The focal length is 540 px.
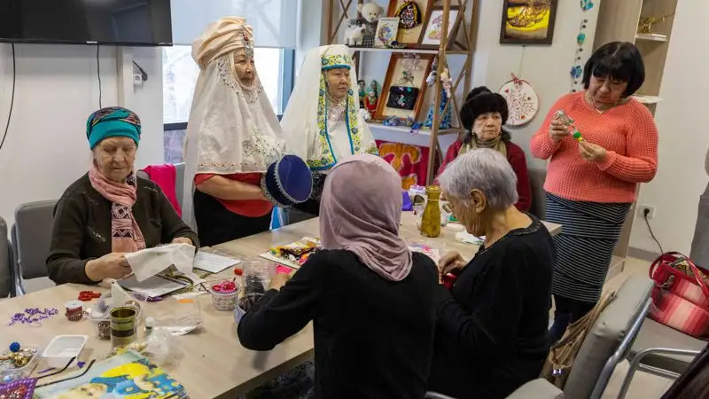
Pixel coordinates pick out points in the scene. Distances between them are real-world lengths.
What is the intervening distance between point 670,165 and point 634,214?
1.45 ft

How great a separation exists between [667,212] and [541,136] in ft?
6.95

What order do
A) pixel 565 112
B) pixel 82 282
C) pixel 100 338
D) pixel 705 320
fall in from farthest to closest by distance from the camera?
1. pixel 565 112
2. pixel 705 320
3. pixel 82 282
4. pixel 100 338

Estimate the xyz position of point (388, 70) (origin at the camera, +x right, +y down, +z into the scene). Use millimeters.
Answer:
(255, -963, 4016)

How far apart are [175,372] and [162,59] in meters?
2.62

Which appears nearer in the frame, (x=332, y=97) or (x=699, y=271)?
(x=699, y=271)

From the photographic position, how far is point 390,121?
3840 mm

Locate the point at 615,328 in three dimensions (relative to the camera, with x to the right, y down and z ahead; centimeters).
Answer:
(67, 33, 137)

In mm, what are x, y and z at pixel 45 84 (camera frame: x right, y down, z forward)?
(-1593, -592, 2773)

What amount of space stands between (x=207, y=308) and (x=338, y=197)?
60 cm

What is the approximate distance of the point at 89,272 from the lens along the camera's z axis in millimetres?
1590

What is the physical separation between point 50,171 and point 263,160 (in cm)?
140

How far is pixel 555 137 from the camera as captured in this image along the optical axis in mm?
2480

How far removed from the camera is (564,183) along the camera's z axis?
99.8 inches

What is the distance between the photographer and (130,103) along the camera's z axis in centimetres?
311

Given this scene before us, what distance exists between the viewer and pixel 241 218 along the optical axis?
7.17ft

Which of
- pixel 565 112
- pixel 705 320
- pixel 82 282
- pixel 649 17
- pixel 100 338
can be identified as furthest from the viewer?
pixel 649 17

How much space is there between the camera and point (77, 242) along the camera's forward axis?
1.68m

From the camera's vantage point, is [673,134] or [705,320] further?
[673,134]

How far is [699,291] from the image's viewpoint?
79.7 inches

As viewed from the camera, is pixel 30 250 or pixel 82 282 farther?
pixel 30 250

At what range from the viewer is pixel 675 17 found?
3.84m

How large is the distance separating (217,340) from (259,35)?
3.13m
